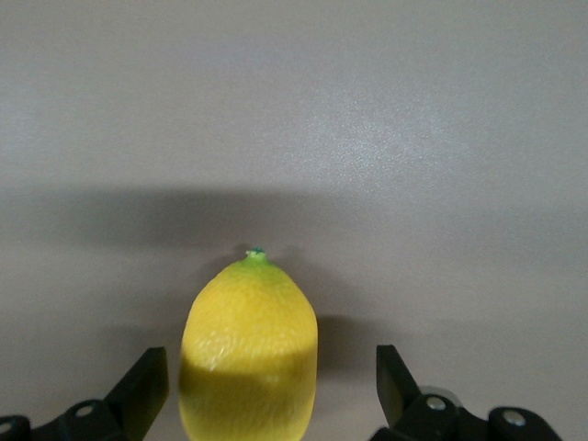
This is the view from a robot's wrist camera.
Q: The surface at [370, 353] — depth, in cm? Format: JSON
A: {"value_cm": 18.7}
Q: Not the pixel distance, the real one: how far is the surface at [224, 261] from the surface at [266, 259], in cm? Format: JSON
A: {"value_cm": 2.5}
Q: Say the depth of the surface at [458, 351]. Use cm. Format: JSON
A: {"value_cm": 18.7}
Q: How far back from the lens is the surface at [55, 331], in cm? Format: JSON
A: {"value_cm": 18.5}
